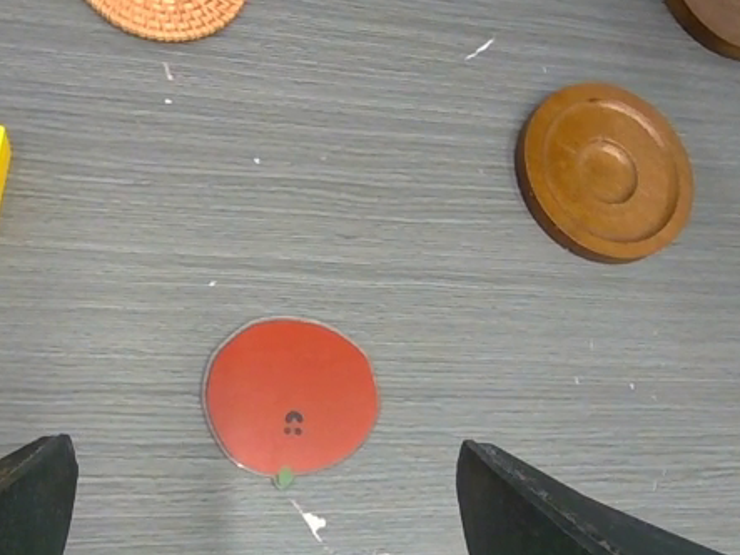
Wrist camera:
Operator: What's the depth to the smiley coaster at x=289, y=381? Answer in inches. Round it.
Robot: I'd estimate 14in.
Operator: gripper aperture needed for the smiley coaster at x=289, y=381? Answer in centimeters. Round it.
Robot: Around 9cm, I'd say.
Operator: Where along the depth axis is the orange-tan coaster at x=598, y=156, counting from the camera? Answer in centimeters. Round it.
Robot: Depth: 42cm.
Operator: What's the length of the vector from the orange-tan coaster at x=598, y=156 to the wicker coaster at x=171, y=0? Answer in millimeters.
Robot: I'd say 258mm.
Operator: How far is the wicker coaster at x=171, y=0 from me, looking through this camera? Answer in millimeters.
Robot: 386mm from the camera.
